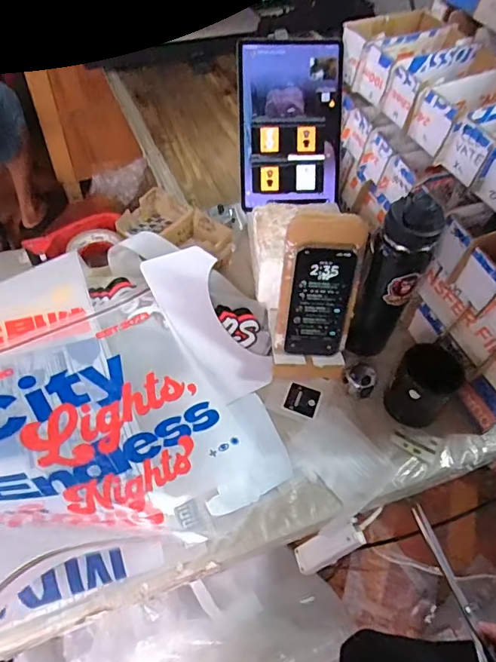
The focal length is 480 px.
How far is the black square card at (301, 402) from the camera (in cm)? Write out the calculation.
Endpoints: (286, 394), (318, 406)
Actual size ≈ 5.0 cm
Apparent size = √((318 − 286)² + (406 − 394)²) = 34 px
Distance = focal length × actual size ÷ apparent size = 480 × 5.0 ÷ 34 = 70.6 cm
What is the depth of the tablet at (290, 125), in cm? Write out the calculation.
Endpoints: (290, 38), (290, 203)
Actual size ≈ 25.9 cm
Apparent size = 203 − 38 = 165 px
Distance = focal length × actual size ÷ apparent size = 480 × 25.9 ÷ 165 = 75.3 cm
